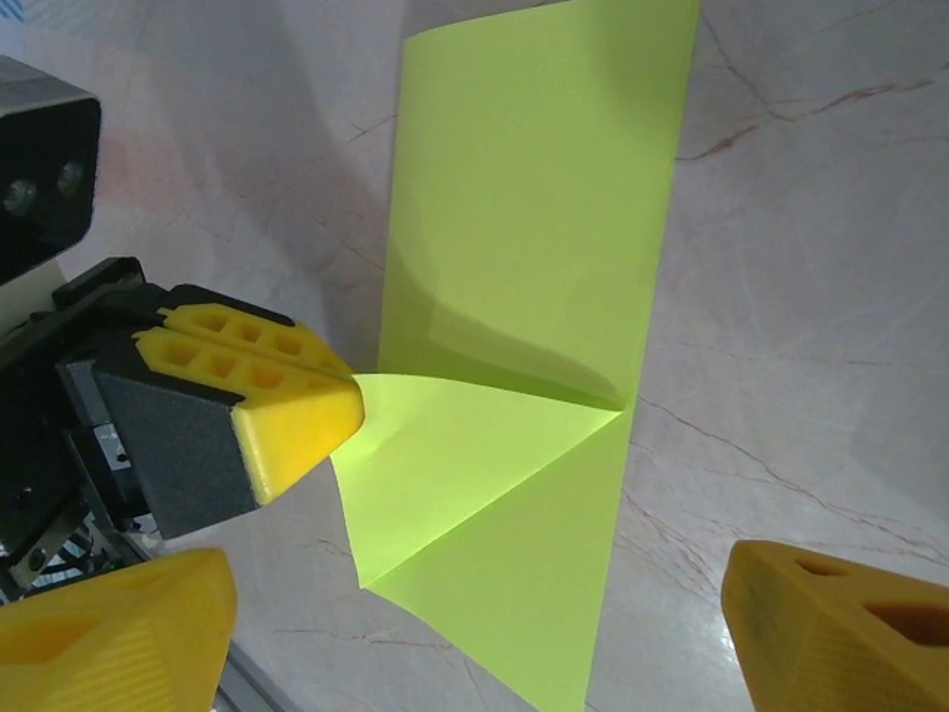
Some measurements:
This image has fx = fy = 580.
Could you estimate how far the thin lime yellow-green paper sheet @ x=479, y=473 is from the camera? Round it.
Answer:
7 inches
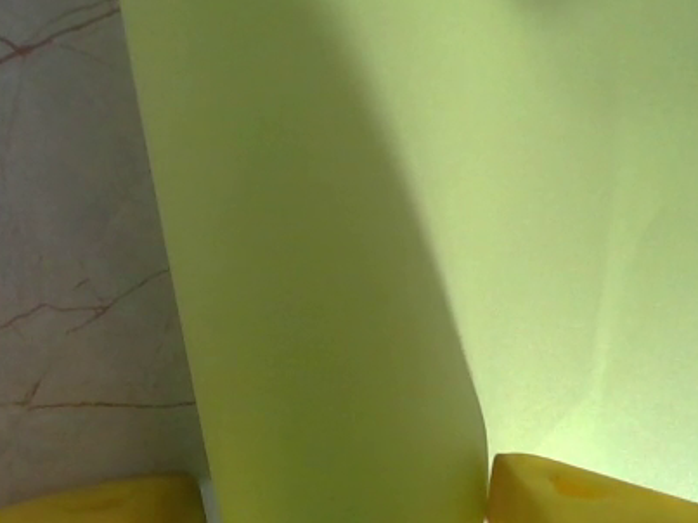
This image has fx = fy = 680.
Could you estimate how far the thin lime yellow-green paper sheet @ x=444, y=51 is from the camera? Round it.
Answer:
3 inches
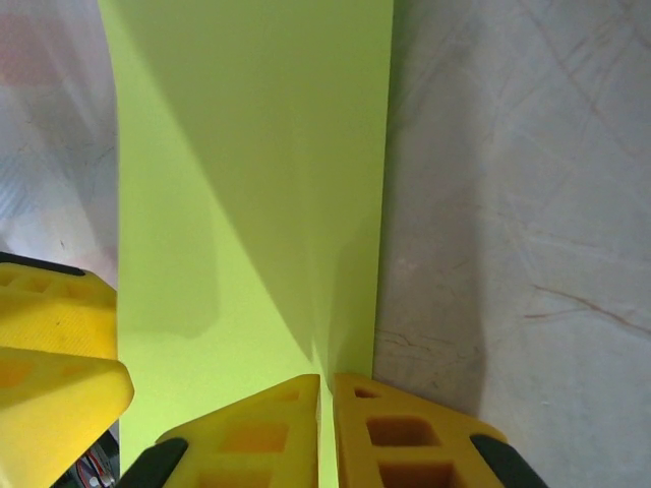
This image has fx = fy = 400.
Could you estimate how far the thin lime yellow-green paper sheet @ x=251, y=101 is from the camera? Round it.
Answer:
3 inches
